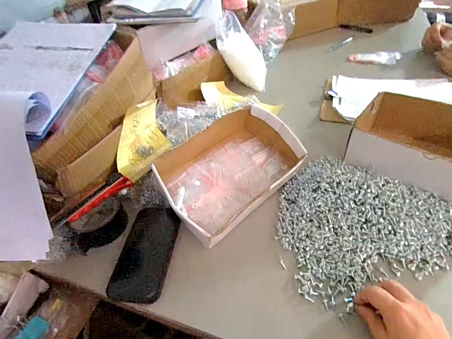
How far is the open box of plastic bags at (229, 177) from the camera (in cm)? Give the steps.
Endpoints: (175, 213), (282, 121)
Actual size ≈ 25.7 cm
Apparent size = sqrt((282 - 175)^2 + (213 - 121)^2) = 141 px
Focal length ≈ 260 px
Depth = focal length * actual size / apparent size = 260 * 25.7 / 141 = 47.4 cm
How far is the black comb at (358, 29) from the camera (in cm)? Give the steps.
Endpoints: (338, 25), (373, 31)
Actual size ≈ 14.7 cm
Apparent size = sqrt((373 - 338)^2 + (31 - 25)^2) = 36 px
Depth = focal length * actual size / apparent size = 260 * 14.7 / 36 = 106.2 cm
